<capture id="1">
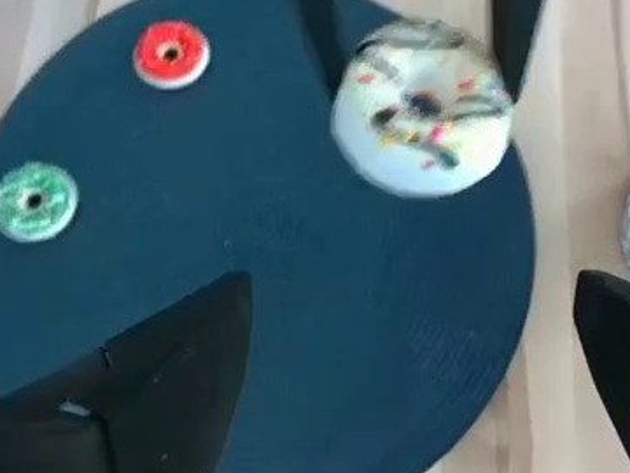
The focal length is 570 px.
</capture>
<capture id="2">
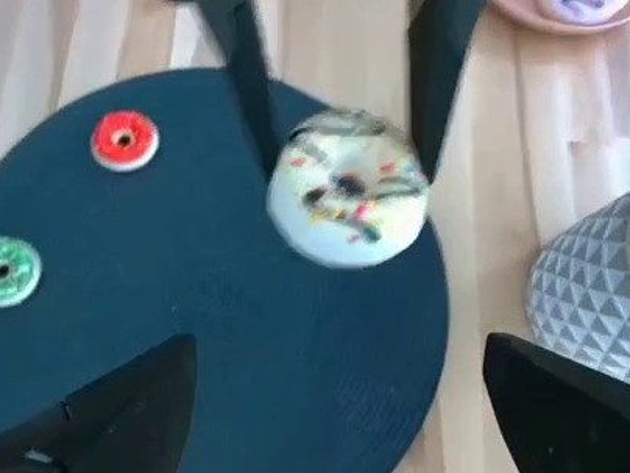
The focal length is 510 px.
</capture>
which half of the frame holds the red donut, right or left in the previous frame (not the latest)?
left
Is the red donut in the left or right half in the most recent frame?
left
